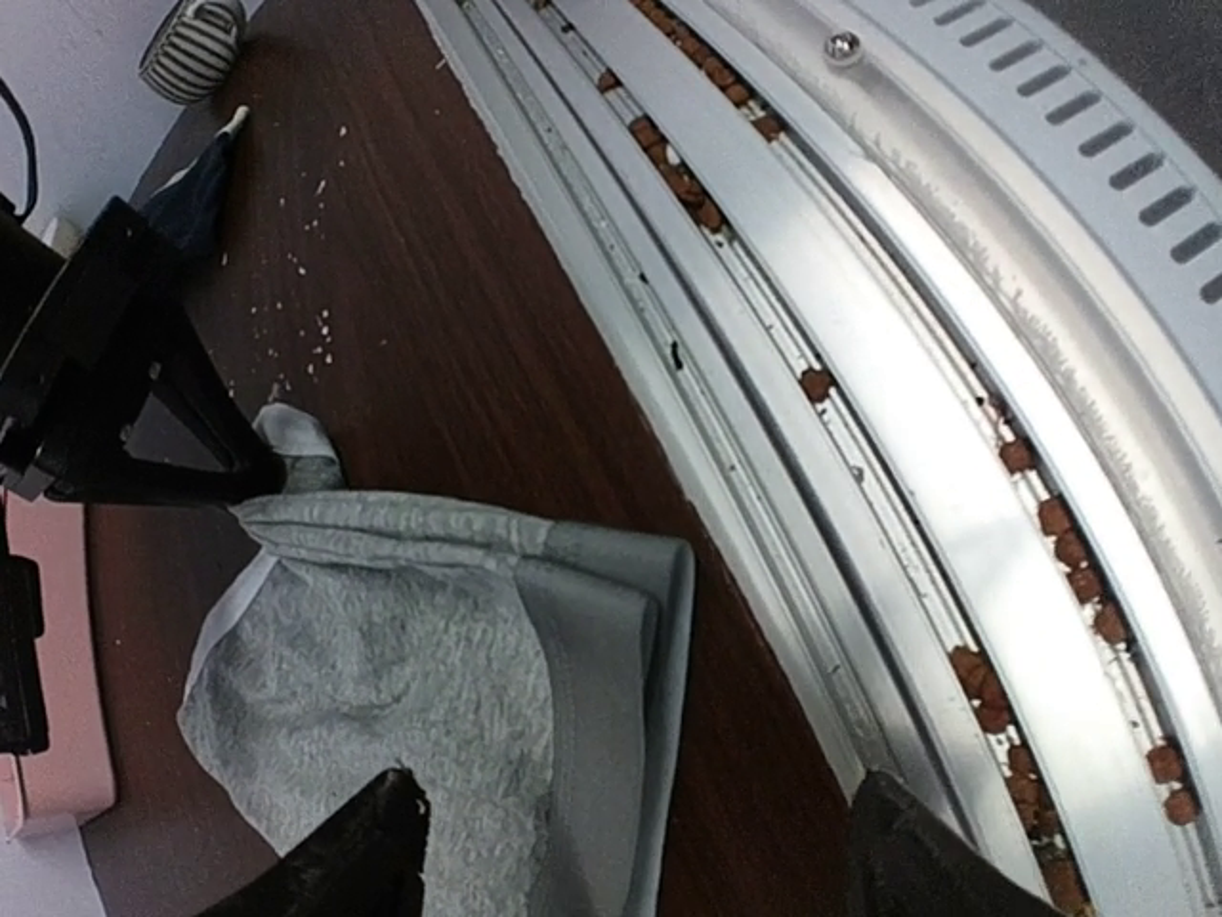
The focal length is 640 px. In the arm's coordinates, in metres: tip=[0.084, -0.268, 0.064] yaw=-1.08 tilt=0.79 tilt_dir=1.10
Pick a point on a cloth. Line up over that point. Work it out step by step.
Cloth: at (489, 650)
Going straight down, the gripper lands at: (748, 748)
Gap right in the picture ≈ -0.067 m
Gap up in the picture ≈ 0.021 m
Picture right, in the arm's axes = (cos(yaw), sin(yaw)) = (cos(-1.08), sin(-1.08)) = (0.471, -0.882)
Picture up, in the arm's axes = (-sin(yaw), cos(yaw)) = (0.882, 0.471)
Move = gap right × picture right + gap up × picture up = -0.067 × (0.471, -0.882) + 0.021 × (0.882, 0.471) = (-0.013, 0.069) m
New position = tip + move = (0.084, -0.268) + (-0.013, 0.069) = (0.071, -0.199) m
Distance to move = √((-0.013)² + 0.069²) = 0.070 m
Lined up already (within 0.02 m)? 0.070 ≥ 0.02, so no
